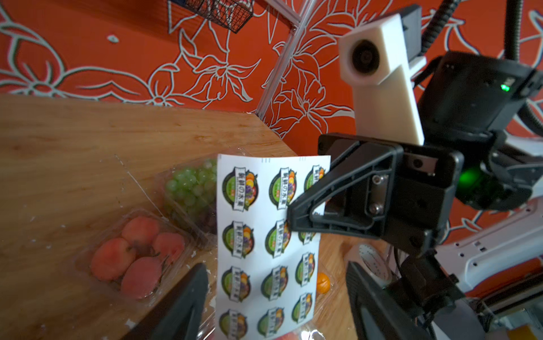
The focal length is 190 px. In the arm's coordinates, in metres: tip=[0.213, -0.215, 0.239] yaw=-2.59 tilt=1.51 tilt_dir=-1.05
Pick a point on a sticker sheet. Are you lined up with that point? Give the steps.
Sticker sheet: at (252, 235)
Spot straight below the gripper: (242, 314)
Gap right in the image ≈ -0.012 m (as if seen from straight overhead; perspective puts the point's pixel right of the landing spot)
Gap up in the image ≈ 0.021 m
Image right, in the arm's axes = (cos(yaw), sin(yaw)) = (cos(-2.59), sin(-2.59)) = (-0.852, -0.524)
Image up, in the arm's axes = (-sin(yaw), cos(yaw)) = (0.524, -0.852)
Move = gap right × image right + gap up × image up = -0.012 × (-0.852, -0.524) + 0.021 × (0.524, -0.852) = (0.021, -0.012) m
Target = tip + move = (0.213, -0.215) + (0.021, -0.012) = (0.234, -0.227) m
Distance to move = √(0.021² + (-0.012)²) = 0.024 m
Lined up (within 0.02 m)? 0.024 ≥ 0.02, so no
